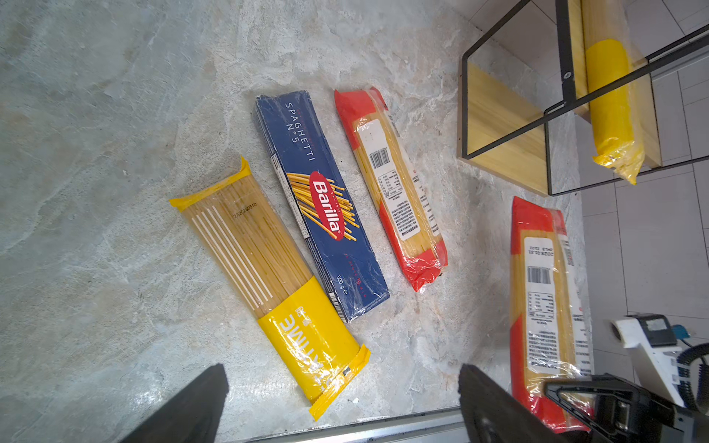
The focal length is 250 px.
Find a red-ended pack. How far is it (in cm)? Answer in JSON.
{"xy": [392, 179], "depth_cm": 36.8}
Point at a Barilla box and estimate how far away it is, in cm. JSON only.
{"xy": [318, 197], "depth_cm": 30.0}
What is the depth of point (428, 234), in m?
0.380
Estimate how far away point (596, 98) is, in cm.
31.7
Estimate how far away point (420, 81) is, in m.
0.457
